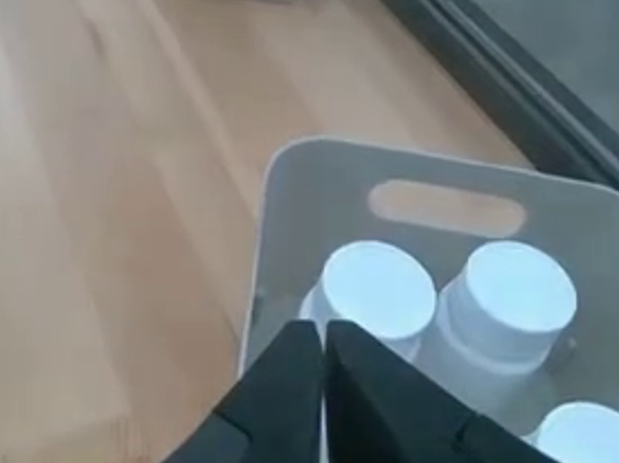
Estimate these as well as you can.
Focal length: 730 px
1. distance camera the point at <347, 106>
Looks like 40.4 centimetres.
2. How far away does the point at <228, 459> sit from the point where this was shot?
It's roughly 6.5 centimetres from the lens.
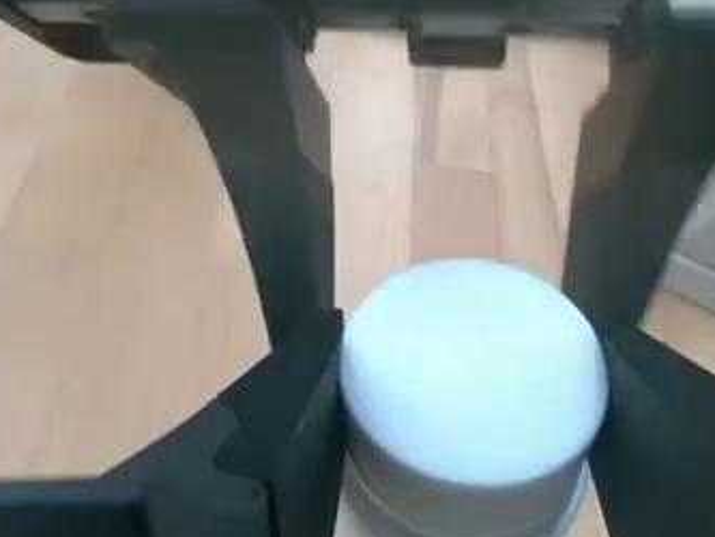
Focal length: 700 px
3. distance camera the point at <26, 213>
Looks like 32.4 centimetres.
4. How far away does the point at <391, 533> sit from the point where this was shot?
It's roughly 9.7 centimetres from the lens.
